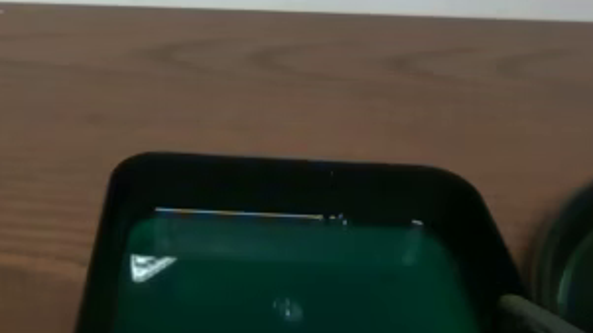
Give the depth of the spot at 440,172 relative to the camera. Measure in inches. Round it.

14 in

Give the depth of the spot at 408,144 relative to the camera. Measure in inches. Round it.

18 in

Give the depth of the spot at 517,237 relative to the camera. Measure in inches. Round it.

15 in

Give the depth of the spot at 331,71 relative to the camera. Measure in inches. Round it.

20 in

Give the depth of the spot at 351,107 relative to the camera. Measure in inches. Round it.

19 in

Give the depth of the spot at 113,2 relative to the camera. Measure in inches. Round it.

23 in

